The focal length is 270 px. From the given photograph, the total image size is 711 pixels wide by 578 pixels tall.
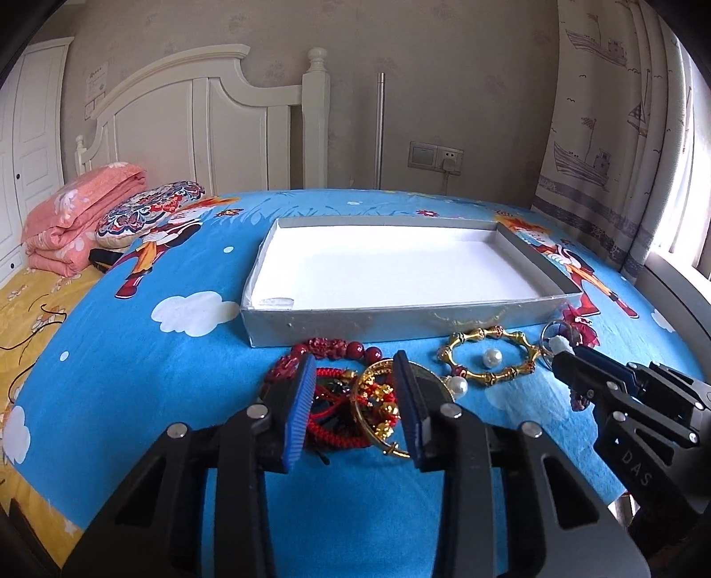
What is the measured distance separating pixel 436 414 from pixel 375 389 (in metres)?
0.070

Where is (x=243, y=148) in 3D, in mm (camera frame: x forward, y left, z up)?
(804, 387, 500)

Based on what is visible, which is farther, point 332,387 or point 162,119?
point 162,119

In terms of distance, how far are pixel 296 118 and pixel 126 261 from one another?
0.710 meters

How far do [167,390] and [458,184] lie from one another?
0.936 m

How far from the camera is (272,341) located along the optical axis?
17.7 centimetres

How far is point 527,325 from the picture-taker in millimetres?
208

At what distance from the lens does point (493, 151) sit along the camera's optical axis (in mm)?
742

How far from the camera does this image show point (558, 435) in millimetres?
119

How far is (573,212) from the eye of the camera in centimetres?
48.9

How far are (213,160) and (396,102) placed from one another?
2.223 ft

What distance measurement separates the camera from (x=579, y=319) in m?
0.180

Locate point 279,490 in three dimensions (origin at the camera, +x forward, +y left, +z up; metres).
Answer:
(0.103, 0.036, -0.095)

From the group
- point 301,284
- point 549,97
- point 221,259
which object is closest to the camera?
point 301,284

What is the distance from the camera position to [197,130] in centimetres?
77.0

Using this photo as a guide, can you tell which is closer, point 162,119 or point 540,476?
point 540,476

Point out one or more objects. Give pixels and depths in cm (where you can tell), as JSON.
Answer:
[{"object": "gold bamboo bracelet", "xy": [492, 355]}, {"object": "white headboard", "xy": [212, 134], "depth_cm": 77.7}, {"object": "yellow sheet", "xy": [27, 319]}, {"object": "grey tray", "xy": [445, 318], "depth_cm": 18.2}]

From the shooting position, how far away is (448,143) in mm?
759
